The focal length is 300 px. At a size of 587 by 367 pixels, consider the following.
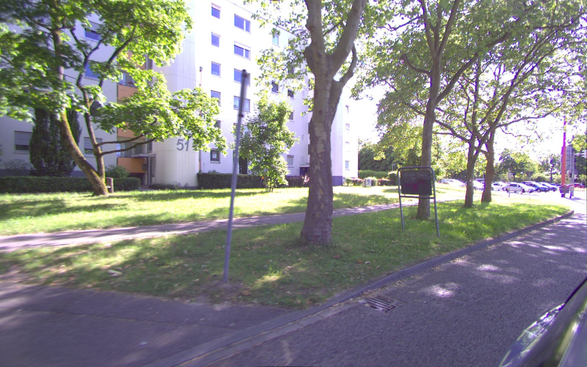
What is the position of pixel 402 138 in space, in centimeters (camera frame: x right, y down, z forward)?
(1029, -365, 2761)

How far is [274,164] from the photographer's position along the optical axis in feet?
66.8

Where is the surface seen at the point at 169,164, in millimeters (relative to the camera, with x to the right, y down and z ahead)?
(-8902, -1072, 22562)

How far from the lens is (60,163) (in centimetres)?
1826

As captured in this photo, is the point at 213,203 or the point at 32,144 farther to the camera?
the point at 32,144

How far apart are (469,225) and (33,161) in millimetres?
21646

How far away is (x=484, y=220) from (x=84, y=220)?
12.0 m

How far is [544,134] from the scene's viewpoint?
2469 centimetres

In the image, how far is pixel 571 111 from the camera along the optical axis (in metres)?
22.0

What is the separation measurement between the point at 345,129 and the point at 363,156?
84.3 ft

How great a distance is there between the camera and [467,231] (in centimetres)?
824

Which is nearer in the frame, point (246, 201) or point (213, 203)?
point (213, 203)

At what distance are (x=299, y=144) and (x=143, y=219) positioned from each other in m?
30.7

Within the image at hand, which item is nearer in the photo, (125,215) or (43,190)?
(125,215)

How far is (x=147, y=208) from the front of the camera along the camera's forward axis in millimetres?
10741

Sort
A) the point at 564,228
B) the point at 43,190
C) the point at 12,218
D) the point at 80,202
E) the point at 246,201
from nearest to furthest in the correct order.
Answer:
the point at 12,218, the point at 564,228, the point at 80,202, the point at 246,201, the point at 43,190

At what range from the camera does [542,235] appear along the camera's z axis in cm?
885

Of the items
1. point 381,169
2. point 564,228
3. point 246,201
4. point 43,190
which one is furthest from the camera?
point 381,169

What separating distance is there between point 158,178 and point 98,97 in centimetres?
1422

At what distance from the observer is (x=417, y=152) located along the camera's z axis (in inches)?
1414

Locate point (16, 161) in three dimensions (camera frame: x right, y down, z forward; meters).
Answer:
(-17.49, -1.17, 19.42)

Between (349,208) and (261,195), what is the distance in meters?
5.48

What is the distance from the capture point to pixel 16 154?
766 inches
